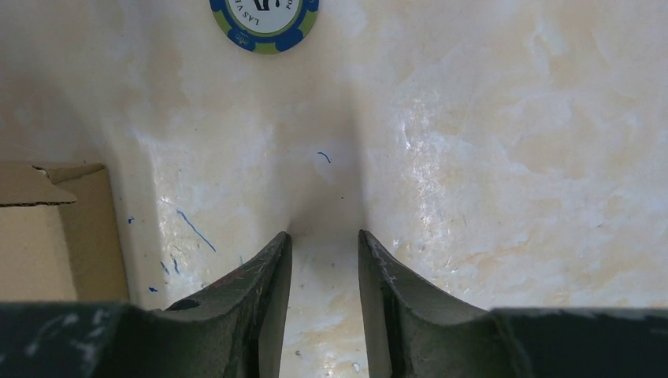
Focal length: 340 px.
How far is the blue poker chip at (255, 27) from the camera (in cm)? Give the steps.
Physical size ≈ 3.4 cm
Edge pixels: (220, 27), (312, 27)
Apparent size = 312 − 220 = 92 px
Distance from the camera = focal length × physical size ÷ apparent size = 340 × 3.4 ÷ 92 = 12.6 cm
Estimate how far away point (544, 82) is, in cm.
13.2
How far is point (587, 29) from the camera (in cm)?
12.6
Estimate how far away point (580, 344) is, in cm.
3.1
